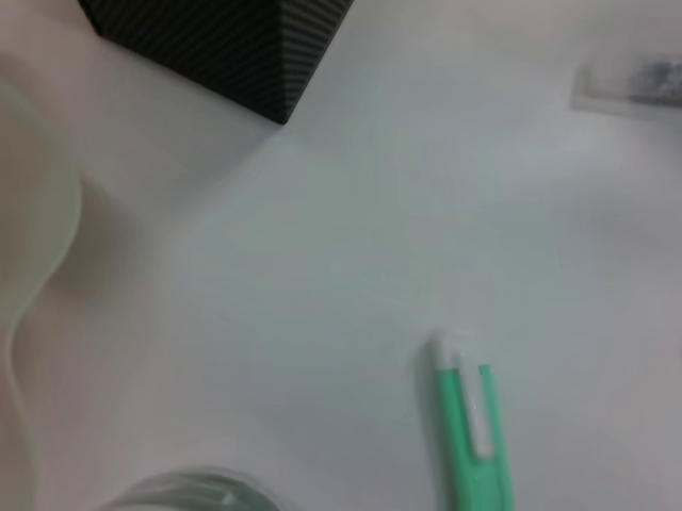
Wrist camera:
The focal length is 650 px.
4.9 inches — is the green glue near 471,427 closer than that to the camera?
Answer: nope
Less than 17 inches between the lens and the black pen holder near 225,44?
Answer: yep
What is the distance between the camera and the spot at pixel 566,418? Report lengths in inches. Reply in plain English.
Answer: 7.7 inches, roughly.
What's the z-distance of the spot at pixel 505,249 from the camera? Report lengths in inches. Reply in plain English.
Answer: 8.1 inches or so.
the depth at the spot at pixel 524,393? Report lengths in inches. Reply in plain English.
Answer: That's 7.8 inches.
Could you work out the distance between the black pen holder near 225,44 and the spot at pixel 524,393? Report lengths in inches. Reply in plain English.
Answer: Straight line: 5.3 inches.
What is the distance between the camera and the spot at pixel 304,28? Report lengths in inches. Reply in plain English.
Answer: The camera is 7.0 inches from the spot at pixel 304,28.
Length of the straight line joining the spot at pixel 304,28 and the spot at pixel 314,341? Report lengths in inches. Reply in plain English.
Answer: Approximately 3.6 inches.
